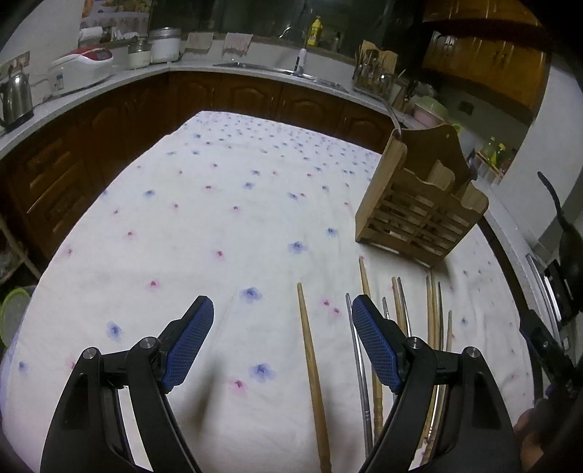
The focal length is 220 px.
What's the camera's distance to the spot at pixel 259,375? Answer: I'd say 152 mm.
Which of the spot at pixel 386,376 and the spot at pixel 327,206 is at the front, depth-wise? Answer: the spot at pixel 386,376
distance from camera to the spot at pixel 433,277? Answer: It's 268 mm away.
